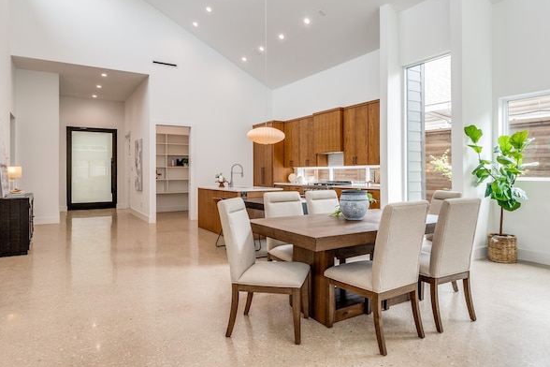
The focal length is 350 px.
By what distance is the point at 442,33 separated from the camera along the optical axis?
4988 millimetres

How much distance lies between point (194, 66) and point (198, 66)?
0.40 ft

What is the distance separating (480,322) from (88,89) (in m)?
9.98

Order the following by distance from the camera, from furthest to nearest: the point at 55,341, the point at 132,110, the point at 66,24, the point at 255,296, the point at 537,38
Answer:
the point at 132,110 → the point at 66,24 → the point at 537,38 → the point at 255,296 → the point at 55,341

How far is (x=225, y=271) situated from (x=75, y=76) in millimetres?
6682

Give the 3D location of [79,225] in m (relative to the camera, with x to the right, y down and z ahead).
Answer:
(-4.21, 0.90, 7.74)

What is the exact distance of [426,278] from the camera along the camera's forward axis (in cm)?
256

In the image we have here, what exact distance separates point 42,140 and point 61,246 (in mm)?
3573

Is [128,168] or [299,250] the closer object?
[299,250]

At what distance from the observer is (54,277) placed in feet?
12.8

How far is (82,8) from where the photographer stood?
7.29 meters

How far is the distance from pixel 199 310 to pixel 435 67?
484 cm

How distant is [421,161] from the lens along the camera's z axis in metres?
5.77

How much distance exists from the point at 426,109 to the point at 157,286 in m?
4.75

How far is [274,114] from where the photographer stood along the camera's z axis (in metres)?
9.73

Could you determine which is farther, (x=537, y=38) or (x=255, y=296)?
(x=537, y=38)

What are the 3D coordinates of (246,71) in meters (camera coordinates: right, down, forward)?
(-0.75, -2.95, 9.32)

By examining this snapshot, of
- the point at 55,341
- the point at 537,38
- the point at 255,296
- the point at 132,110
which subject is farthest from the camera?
the point at 132,110

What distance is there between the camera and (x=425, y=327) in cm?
260

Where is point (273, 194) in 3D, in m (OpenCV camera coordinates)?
(-0.01, 0.11, 3.55)

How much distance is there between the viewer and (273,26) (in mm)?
7001

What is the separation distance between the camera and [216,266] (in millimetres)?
4311

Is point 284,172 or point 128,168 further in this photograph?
point 128,168
